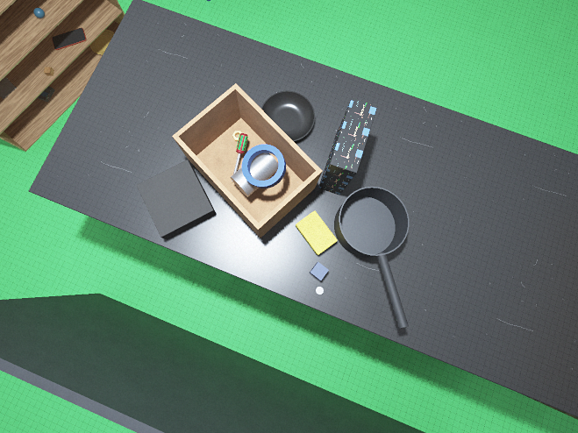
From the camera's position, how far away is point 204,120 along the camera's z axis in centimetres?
91.5

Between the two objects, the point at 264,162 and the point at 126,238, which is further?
the point at 126,238

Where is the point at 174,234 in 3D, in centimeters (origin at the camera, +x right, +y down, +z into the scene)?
(-30.1, 4.6, 99.2)

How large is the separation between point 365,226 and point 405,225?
11.1 centimetres

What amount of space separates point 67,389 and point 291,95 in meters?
0.875

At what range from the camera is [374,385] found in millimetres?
1735

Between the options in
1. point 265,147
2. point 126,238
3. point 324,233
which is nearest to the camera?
point 265,147

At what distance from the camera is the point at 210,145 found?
105.2cm

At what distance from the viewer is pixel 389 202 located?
100.5cm

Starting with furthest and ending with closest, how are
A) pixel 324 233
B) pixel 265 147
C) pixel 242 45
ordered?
pixel 242 45
pixel 324 233
pixel 265 147

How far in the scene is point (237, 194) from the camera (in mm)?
1032

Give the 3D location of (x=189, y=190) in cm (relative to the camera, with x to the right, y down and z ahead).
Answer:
(-25.7, -6.8, 97.2)

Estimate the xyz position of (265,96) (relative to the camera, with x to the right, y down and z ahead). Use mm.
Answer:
(-69, -346, 1086)

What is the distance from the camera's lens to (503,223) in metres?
1.053

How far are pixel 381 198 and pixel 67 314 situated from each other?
104.9 cm

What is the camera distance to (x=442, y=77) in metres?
1.996

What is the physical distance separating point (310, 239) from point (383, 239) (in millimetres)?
196

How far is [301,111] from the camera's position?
1.076 metres

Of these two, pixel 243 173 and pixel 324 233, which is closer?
pixel 243 173

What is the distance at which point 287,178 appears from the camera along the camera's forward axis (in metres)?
1.046

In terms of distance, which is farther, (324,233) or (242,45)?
(242,45)

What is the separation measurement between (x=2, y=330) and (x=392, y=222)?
998 millimetres

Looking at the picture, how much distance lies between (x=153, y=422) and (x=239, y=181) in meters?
0.544
